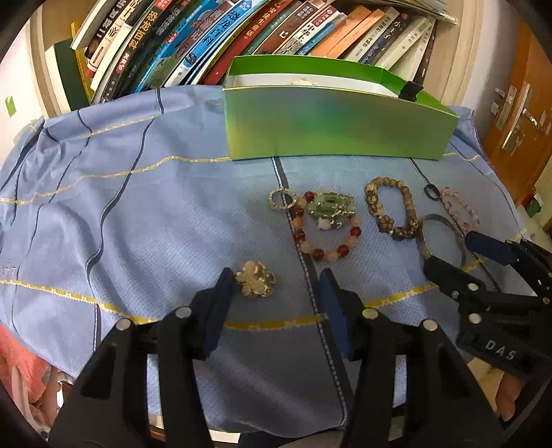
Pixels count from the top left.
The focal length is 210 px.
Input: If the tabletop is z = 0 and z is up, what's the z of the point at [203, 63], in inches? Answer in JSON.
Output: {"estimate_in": 2.5}
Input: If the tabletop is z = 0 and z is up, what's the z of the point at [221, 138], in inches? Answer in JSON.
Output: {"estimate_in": 0.0}
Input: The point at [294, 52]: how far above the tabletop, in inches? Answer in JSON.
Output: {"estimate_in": 3.0}
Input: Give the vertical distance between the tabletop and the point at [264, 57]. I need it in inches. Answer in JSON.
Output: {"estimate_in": 2.7}
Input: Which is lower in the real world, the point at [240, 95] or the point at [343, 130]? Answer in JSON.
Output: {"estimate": "point at [343, 130]"}
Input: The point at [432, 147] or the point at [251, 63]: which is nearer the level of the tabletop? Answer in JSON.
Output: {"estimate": "point at [432, 147]"}
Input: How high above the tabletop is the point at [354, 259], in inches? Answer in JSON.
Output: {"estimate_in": 0.0}
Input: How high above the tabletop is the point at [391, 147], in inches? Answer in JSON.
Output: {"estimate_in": 0.6}
